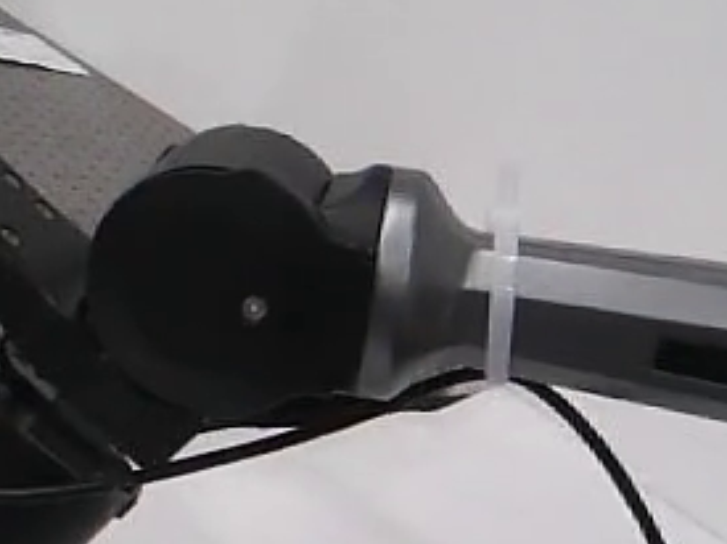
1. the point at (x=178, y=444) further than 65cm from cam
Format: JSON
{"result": false}
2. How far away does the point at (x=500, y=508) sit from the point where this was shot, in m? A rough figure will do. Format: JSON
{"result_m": 0.88}
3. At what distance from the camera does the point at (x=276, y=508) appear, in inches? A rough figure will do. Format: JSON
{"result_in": 31}
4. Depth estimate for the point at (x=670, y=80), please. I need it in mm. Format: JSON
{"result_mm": 968}
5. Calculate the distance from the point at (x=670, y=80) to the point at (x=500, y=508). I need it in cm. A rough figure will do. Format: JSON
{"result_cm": 34}
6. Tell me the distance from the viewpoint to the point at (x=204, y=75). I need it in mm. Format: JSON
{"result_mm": 1345}
